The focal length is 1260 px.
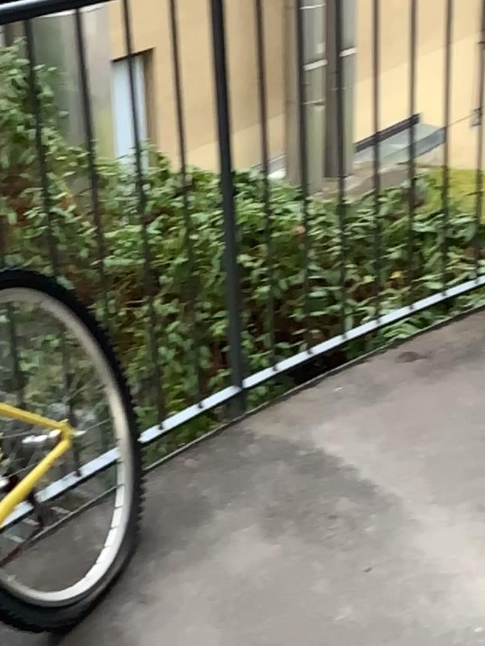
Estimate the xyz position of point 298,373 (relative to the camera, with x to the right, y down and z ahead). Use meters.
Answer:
(0.13, 0.12, 3.03)

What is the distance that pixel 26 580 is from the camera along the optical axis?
227 centimetres

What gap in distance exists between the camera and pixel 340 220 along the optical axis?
122 inches

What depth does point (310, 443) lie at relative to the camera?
2770mm

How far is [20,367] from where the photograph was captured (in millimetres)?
2296

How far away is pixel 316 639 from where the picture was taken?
84.9 inches

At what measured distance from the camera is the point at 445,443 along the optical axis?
9.06 feet

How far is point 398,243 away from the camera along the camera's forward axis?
129 inches

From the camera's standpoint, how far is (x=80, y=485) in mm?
2412

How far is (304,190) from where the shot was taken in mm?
2983
